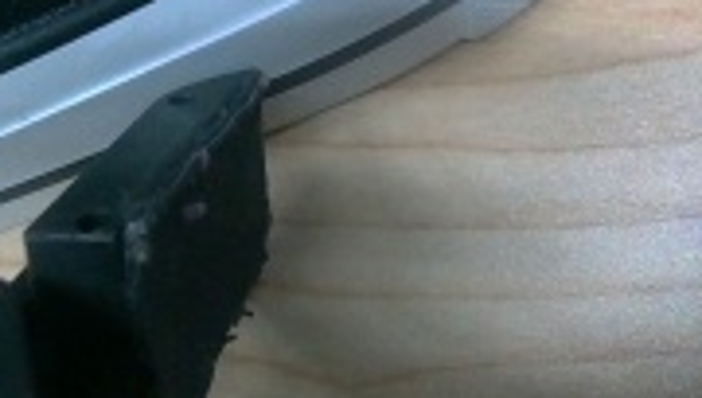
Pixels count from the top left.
Depth reading at the point at (551, 286), in millimeters? Reply in plain English.
Somewhere near 103 millimeters.
Tell me how far into the scene the point at (282, 68) sits, measured from the camera. Answer in millimeters. Reply in plain English.
103 millimeters or so.
The point at (9, 87) and the point at (232, 392): distance, in millimeters? Reply in plain English.
~42 millimeters
Say the depth of the point at (364, 150). Answer in millimeters. Reply in plain English.
Depth: 113 millimeters.
How far off is the point at (9, 87) from whoever took this picture, in millimeters? Reply in plain English.
About 90 millimeters.
How much distance lies between the point at (282, 68) and the point at (364, 150), point to point, in millimeters? Reply in plain English.
That's roughly 17 millimeters.
how far apart the point at (17, 142) and the point at (551, 286)
Answer in millimeters. Reply in plain English.
Close to 62 millimeters.
What's the depth of the point at (17, 142) in this frame, in millimeters? Reply in plain English.
Roughly 95 millimeters.
